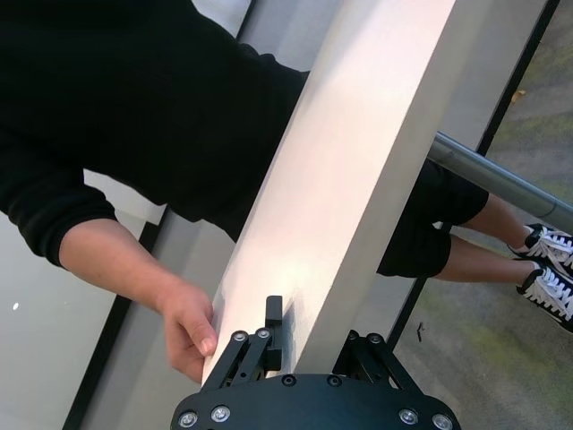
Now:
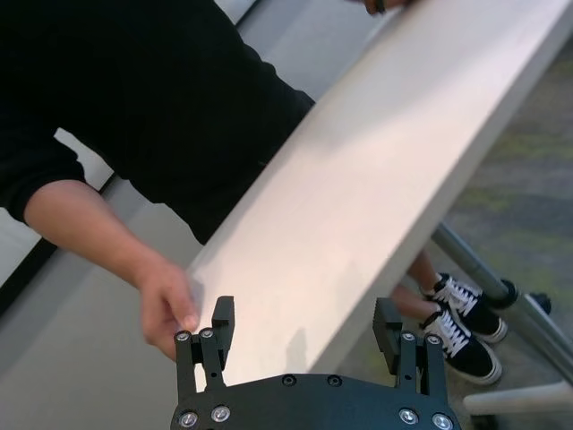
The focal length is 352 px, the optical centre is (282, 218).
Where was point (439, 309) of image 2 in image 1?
[537, 267]
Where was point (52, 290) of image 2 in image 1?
[143, 324]
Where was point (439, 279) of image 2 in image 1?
[529, 232]
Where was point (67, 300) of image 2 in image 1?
[157, 330]
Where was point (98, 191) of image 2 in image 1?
[158, 225]
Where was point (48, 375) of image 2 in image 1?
[160, 400]
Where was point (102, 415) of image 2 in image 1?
out of view
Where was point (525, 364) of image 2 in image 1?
out of view
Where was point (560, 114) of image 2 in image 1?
out of view
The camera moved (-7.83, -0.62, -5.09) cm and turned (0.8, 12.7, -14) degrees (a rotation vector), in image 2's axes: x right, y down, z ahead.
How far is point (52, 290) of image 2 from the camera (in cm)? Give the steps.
Same point in image 1: (143, 324)
Lens distortion: small
Without the rotation = (143, 324) rotated by (-0.8, -12.7, 14) degrees = (16, 292)
Shift in x = 16 - 52 = -36 px
Pixels from centre = 16 - 282 = -266 px
Depth = (focal length * move right - pixels from centre * move ahead) / shift = (352 * (-7.83) - (-266) * (-5.09)) / (-36) = (-2756.16 - 1353.94) / (-36) = -4110.1 / (-36) = 114.2 cm
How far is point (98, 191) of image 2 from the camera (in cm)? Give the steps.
Same point in image 1: (158, 225)
Lens distortion: small
Without the rotation = (158, 225) rotated by (-0.8, -12.7, 14) degrees = (64, 187)
Shift in x = 64 - 98 = -34 px
Pixels from centre = 64 - 282 = -218 px
Depth = (focal length * move right - pixels from centre * move ahead) / shift = (352 * (-7.83) - (-218) * (-5.09)) / (-34) = (-2756.16 - 1109.62) / (-34) = -3865.78 / (-34) = 113.7 cm
